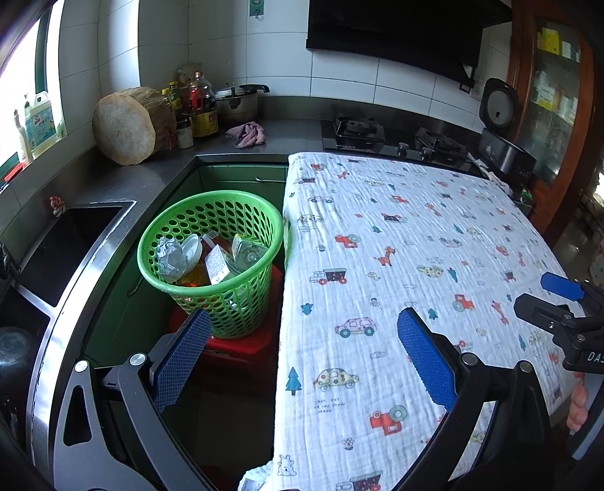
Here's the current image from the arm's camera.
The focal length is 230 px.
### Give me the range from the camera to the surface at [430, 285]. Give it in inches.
12.9 inches

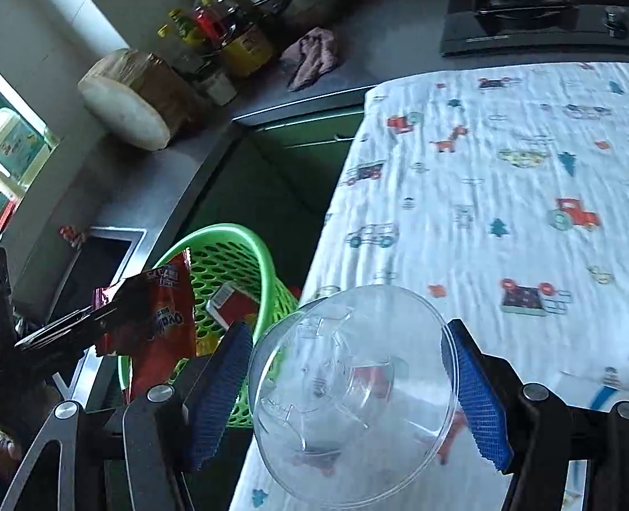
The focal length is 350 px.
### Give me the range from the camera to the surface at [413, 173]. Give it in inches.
13.2 inches

